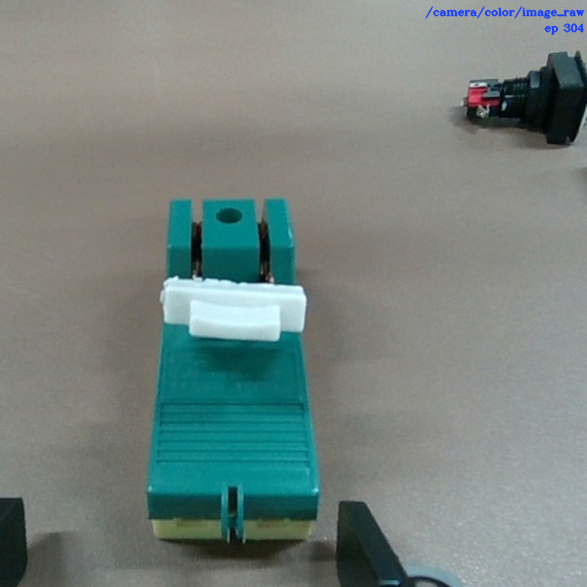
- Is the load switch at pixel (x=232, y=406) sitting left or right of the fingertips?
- right
